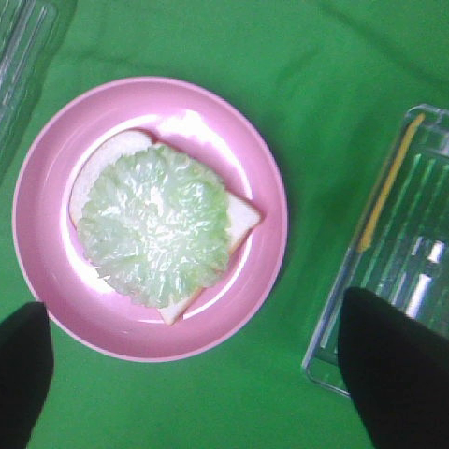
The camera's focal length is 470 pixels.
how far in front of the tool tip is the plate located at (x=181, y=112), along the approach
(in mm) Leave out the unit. 264
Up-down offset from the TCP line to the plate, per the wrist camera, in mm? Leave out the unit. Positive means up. 11
